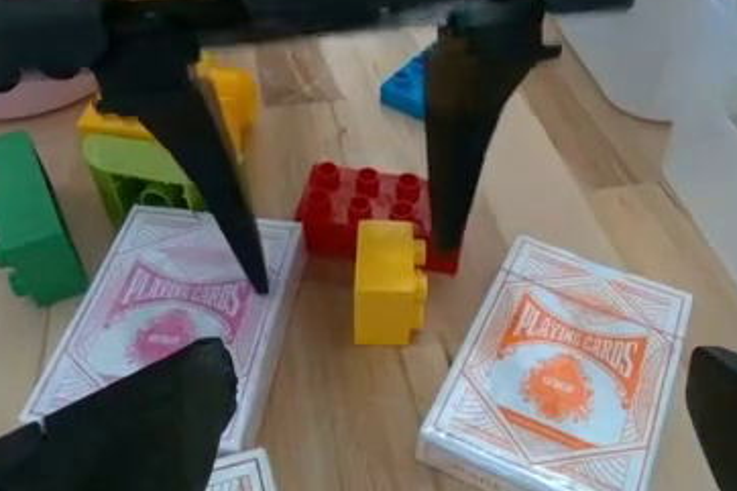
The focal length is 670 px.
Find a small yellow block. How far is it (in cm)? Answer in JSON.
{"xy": [387, 276], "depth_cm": 21.7}
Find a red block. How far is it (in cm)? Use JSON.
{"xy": [351, 194], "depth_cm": 26.0}
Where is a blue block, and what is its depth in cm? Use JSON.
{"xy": [406, 84], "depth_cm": 32.2}
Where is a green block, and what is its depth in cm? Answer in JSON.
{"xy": [25, 227], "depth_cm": 22.3}
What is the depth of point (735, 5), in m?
0.259
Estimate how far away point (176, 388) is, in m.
0.087
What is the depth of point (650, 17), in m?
0.290
